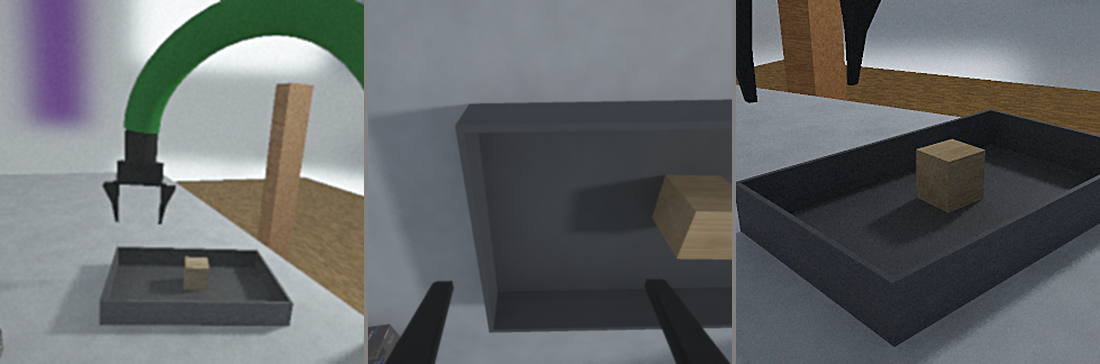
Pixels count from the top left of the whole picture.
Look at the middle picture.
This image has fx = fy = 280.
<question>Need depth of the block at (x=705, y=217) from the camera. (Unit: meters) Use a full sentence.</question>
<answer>The camera is separated from the block at (x=705, y=217) by 0.188 m.</answer>
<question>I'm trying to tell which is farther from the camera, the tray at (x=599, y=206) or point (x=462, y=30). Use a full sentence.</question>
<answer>Checking the tray at (x=599, y=206) against point (x=462, y=30), the farther from the camera turns out to be the tray at (x=599, y=206).</answer>
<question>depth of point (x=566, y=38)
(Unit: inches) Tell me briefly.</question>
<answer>The z-distance from the camera to point (x=566, y=38) is 6.8 in.</answer>
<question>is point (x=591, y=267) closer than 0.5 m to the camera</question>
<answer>Yes.</answer>
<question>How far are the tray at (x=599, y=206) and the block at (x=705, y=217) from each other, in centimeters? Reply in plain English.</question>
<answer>Straight-line distance, the tray at (x=599, y=206) to the block at (x=705, y=217): 7.7 cm.</answer>
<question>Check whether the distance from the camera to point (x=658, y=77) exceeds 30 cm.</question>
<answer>No.</answer>
